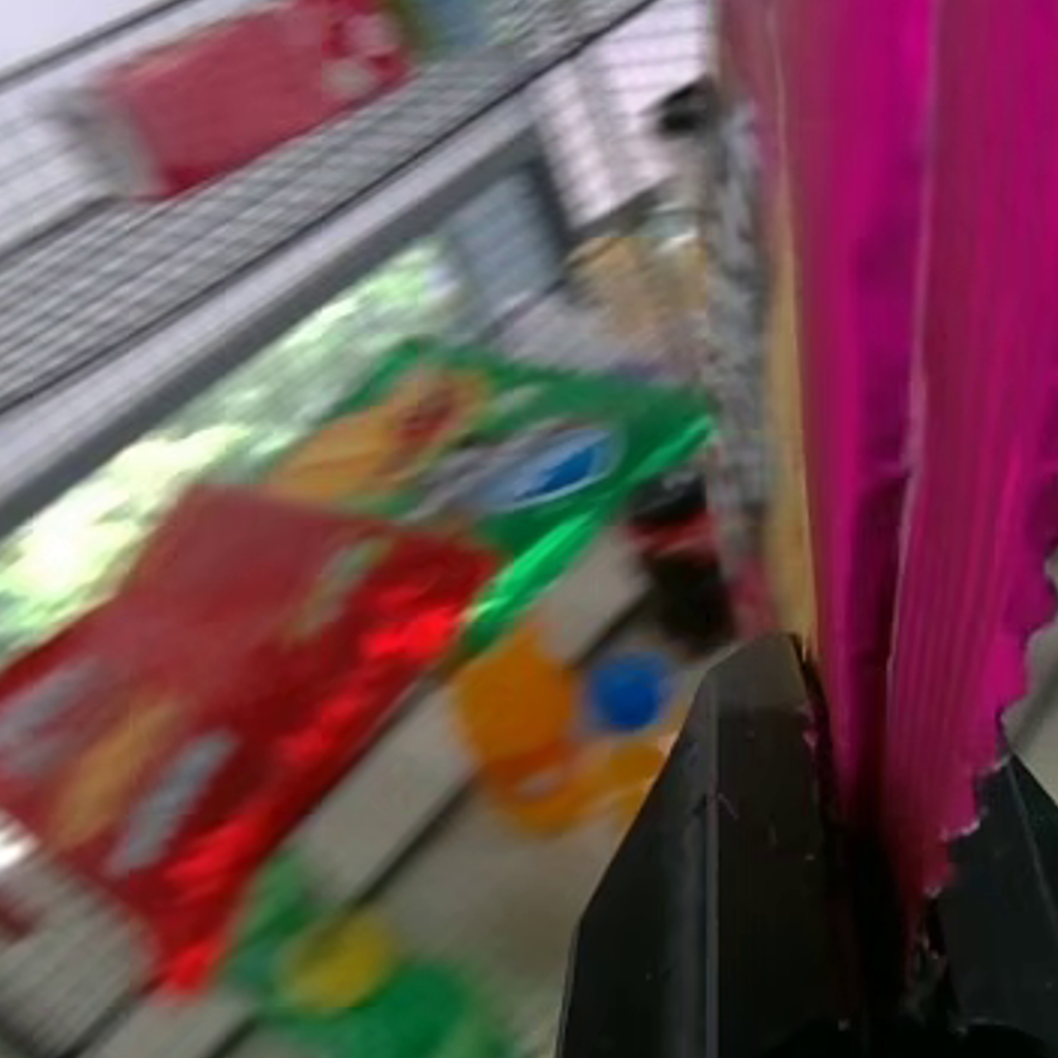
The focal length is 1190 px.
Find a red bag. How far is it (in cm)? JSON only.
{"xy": [169, 737], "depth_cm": 34.8}
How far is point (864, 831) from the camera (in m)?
0.07
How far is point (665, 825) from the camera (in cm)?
7.0
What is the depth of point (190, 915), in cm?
31.3
